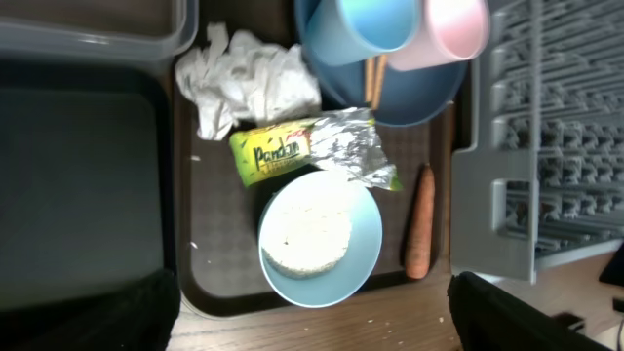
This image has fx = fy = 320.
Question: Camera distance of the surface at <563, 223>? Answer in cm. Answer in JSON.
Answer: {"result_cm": 47.9}

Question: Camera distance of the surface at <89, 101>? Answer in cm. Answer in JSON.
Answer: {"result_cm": 23.6}

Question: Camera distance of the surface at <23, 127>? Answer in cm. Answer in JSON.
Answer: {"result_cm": 21.9}

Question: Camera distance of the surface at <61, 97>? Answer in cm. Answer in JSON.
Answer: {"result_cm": 22.8}

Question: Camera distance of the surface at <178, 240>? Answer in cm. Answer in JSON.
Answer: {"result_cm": 25.7}

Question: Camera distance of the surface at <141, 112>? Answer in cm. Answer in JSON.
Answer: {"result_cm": 25.1}

